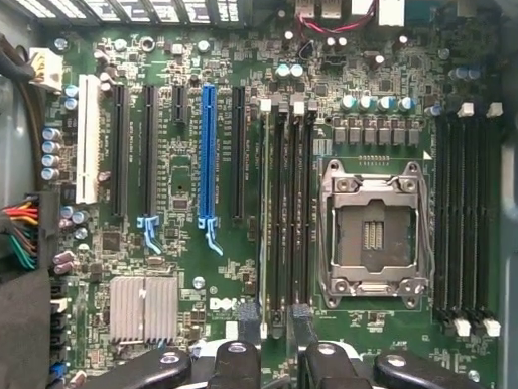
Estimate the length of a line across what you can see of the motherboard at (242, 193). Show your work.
True size ≈ 30.7 cm
Edges: (59, 192), (498, 196)
Size in the image = √((498 − 59)² + (196 − 192)²) = 439 px
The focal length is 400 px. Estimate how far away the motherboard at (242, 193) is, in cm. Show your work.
Depth = focal length × true size / size in the image = 400 × 30.7 / 439 = 28.0 cm
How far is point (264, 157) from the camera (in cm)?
26.4
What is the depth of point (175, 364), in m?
0.096
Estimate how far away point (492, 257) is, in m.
0.279
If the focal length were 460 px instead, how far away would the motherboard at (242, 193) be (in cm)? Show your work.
Depth = focal length × true size / size in the image = 460 × 30.7 / 439 = 32.2 cm
